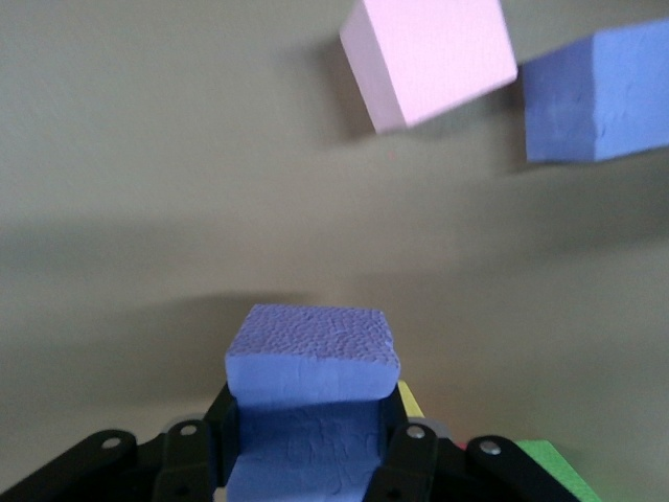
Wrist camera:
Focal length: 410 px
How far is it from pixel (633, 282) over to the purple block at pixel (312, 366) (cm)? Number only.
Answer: 29.0
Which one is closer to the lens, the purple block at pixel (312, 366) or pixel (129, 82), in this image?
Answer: purple block at pixel (312, 366)
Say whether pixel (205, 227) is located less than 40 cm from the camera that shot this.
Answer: Yes.
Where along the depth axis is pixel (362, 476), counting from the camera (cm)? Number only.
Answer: 13.8
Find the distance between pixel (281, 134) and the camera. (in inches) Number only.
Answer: 9.4
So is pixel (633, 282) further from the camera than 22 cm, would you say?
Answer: Yes.
